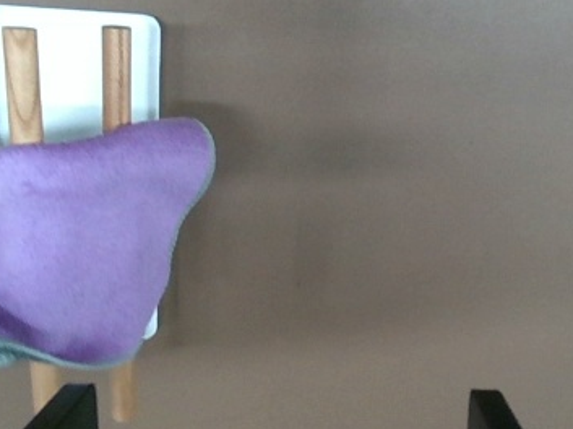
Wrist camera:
How far is the towel at (36, 247) from me, looking through this camera?
Answer: approx. 30.9 cm
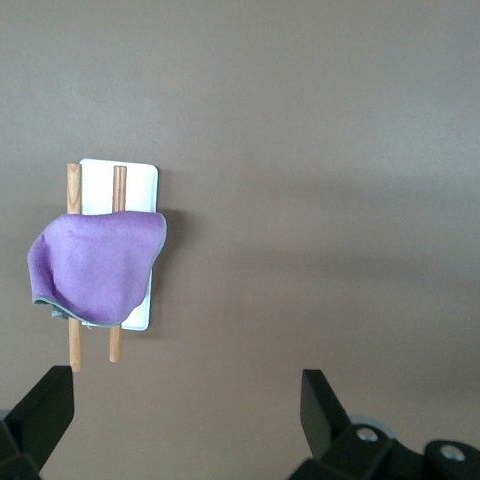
How far is the towel at (91, 262) from me, looking through this camera?
Answer: approx. 42.6 cm
